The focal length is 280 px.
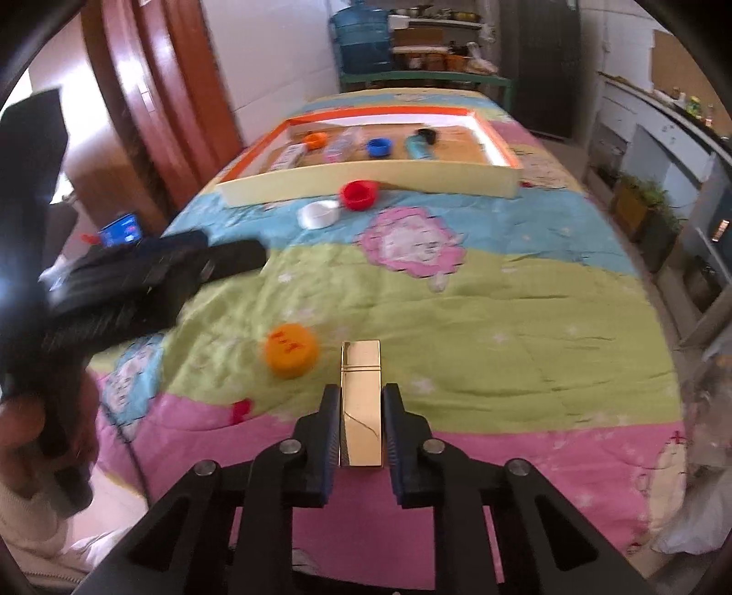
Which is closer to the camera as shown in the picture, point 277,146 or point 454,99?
point 277,146

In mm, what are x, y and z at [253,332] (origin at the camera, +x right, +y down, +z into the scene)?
(-69, 8, 168)

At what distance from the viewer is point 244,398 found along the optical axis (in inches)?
5.62

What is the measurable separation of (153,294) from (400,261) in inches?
5.97

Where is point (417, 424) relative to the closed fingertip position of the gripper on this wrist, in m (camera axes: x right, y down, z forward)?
(0.018, 0.000, -0.037)

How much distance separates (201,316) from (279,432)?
0.107 metres

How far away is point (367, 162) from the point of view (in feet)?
0.700

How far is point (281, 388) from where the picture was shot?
0.144 meters

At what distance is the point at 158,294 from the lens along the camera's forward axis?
0.066 m

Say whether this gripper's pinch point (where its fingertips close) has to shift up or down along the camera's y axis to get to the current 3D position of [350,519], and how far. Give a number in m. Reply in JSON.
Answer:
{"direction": "down", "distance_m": 0.052}

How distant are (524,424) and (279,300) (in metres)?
0.163

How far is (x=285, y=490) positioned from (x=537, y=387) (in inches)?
5.07

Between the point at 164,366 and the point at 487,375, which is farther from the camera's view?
the point at 164,366

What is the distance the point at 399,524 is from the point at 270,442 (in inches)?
2.93

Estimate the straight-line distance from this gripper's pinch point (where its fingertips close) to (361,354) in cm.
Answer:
2.1

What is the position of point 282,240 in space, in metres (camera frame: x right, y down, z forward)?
(-0.065, -0.065, 0.216)

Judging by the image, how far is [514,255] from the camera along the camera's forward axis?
17.8cm

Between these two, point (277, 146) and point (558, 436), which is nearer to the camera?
point (558, 436)

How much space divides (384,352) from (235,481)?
0.100 metres

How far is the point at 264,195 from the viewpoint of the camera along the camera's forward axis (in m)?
0.249

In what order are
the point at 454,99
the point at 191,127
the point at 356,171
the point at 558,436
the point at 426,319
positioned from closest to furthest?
the point at 558,436, the point at 426,319, the point at 356,171, the point at 191,127, the point at 454,99

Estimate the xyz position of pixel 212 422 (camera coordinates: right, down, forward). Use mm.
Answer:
(-86, 58, 136)

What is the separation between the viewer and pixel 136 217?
447mm

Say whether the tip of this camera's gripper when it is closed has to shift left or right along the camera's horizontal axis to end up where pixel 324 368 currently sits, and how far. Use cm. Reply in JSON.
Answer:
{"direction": "left", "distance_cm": 2.2}

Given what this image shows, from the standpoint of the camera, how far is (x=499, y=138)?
23.6 centimetres

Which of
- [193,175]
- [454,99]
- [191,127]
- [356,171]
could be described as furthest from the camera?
[454,99]

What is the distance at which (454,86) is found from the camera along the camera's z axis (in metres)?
1.575
